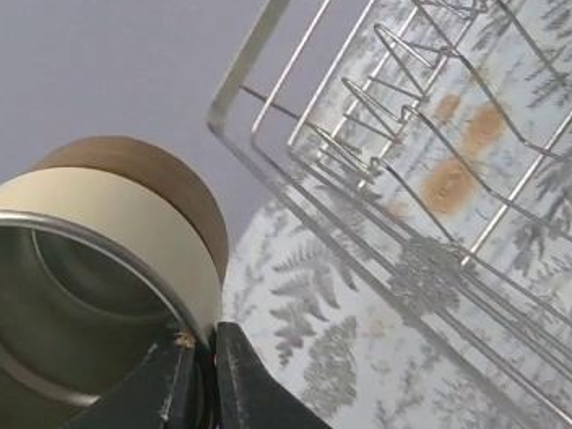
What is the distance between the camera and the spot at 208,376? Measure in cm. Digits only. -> 12.5
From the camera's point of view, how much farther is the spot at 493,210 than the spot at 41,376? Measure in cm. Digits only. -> 20.6
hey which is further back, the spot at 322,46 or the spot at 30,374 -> spot at 322,46
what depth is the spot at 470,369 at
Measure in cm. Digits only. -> 32.5
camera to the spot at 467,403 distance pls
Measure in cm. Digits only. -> 33.1
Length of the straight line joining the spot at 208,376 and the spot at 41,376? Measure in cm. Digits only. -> 6.4
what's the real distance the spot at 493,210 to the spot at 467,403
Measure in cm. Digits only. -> 10.8
